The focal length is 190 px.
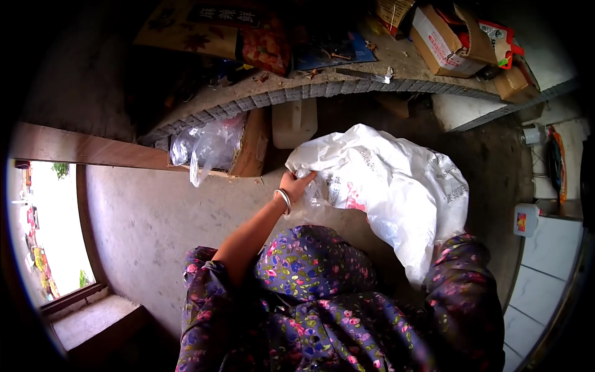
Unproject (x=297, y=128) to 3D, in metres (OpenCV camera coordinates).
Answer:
(-0.018, -0.138, 0.459)

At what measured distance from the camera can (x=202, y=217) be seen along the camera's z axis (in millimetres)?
710

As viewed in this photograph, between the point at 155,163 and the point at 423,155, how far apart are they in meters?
0.589

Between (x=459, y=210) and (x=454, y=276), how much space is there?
14.2 cm

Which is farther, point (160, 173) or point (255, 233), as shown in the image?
point (160, 173)

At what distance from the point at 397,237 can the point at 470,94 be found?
366 millimetres

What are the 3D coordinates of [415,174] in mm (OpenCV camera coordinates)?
(214, -20, 324)

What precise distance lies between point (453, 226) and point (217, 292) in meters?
0.438

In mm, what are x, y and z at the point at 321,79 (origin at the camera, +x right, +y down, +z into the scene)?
(23, -145, 233)

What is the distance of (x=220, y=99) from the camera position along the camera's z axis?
233 millimetres

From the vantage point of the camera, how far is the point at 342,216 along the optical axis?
0.688 metres

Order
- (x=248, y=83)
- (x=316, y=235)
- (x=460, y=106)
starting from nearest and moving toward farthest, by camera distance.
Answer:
(x=248, y=83) → (x=316, y=235) → (x=460, y=106)

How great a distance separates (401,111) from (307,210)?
516 mm

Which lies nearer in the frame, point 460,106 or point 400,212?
point 400,212

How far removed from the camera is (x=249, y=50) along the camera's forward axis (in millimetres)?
181

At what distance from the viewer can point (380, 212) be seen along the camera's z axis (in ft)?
1.229

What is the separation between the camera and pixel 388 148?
0.350m

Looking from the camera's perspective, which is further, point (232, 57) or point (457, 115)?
point (457, 115)

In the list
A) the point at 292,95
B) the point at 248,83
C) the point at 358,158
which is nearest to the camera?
the point at 248,83

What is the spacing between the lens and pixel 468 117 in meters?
0.485

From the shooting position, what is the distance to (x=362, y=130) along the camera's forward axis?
404 mm

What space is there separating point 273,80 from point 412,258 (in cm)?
36.5

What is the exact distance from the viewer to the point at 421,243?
0.276 meters
